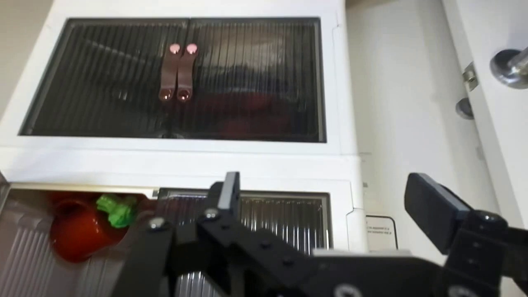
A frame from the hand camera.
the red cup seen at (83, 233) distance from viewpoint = 477 millimeters
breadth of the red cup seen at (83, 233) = 96 millimeters
